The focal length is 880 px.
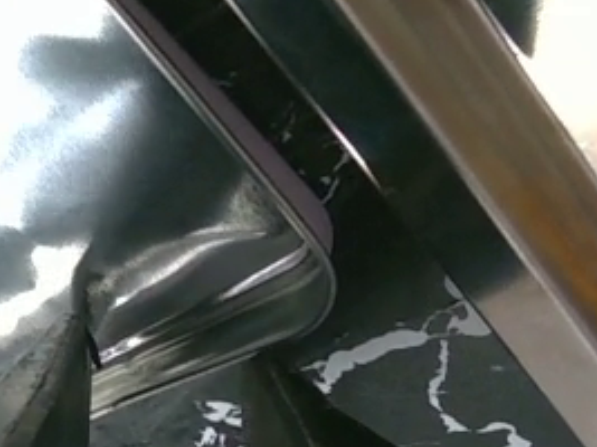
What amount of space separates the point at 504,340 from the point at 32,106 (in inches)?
2.96

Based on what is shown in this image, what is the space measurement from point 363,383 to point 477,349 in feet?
0.066

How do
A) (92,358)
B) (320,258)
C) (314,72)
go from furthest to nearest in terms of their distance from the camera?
(92,358)
(320,258)
(314,72)

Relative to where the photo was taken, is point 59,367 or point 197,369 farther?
point 197,369

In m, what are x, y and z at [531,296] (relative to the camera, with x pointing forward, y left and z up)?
(0.122, -0.030, -0.010)

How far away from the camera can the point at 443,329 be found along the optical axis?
5.55 inches

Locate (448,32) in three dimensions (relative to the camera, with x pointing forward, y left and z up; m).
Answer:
(0.105, -0.017, 0.022)

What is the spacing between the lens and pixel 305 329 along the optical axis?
0.140m

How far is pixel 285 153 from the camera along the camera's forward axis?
124mm

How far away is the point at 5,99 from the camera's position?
0.122 m

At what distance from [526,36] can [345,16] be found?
23mm

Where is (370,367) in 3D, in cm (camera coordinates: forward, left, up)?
(14.8, -1.1, -2.4)

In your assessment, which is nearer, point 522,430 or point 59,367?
point 59,367

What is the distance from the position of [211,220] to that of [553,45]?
0.053 metres

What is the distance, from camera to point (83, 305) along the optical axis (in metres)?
0.146

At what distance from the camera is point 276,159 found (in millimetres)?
124

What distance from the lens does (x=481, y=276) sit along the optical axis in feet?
0.403

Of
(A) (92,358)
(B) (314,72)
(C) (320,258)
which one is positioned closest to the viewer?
(B) (314,72)

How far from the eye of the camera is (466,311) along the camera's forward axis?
138mm

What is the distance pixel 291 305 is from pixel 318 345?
0.013 metres

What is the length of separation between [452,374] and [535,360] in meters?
0.019

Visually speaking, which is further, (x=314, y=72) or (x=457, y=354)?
(x=457, y=354)

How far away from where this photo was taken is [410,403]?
15.2 centimetres
